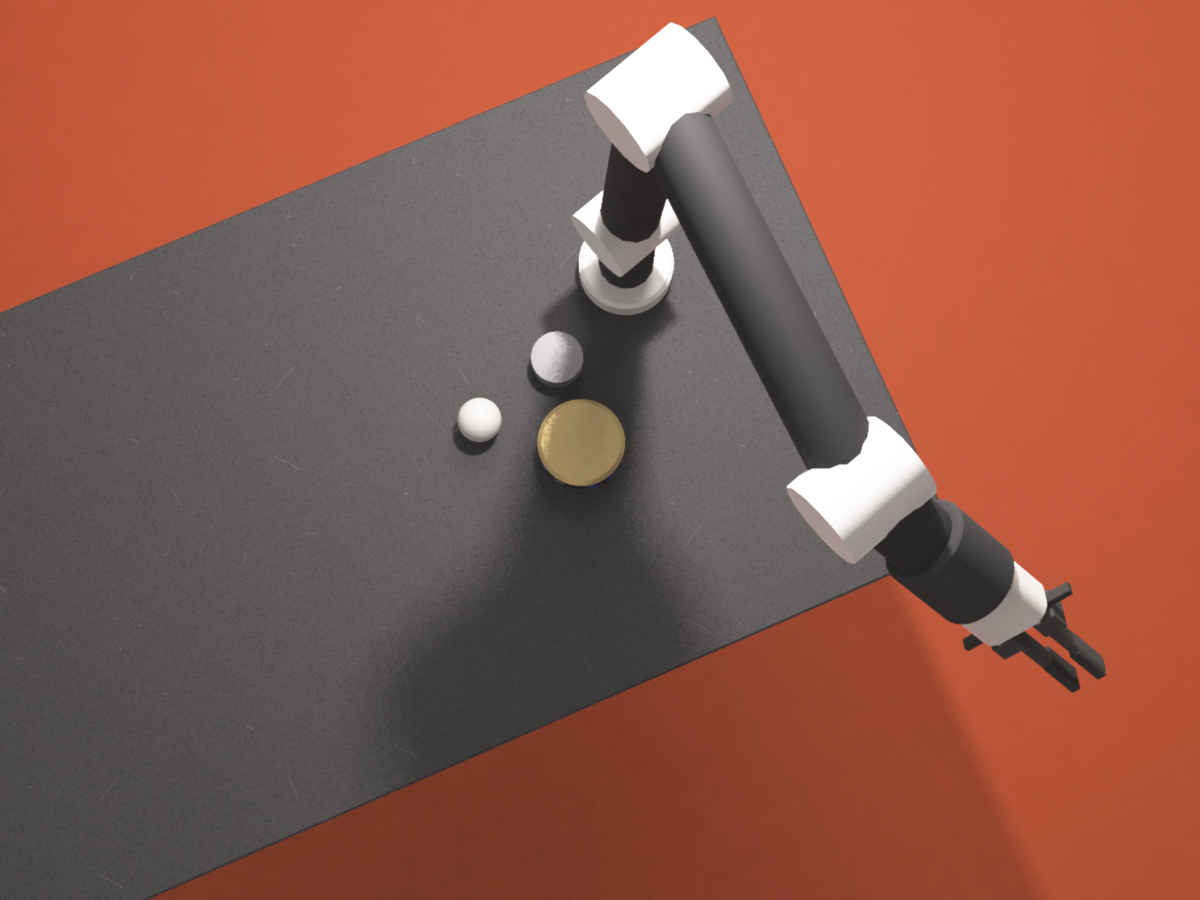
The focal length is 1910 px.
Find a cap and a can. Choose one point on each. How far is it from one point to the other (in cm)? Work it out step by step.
Cap: at (557, 359), depth ≈ 186.3 cm
Can: at (581, 444), depth ≈ 184.2 cm
Gap in the image plane ≈ 8.6 cm
Depth gap = 186.3 - 184.2 = 2.1 cm
Straight-line distance = sqrt(gap in the image plane^2 + depth gap^2) = sqrt(8.6^2 + 2.1^2) = 8.9 cm
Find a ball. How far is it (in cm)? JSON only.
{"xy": [479, 419], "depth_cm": 183.8}
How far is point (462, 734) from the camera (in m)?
1.836
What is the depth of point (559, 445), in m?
1.842
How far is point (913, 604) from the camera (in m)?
2.677
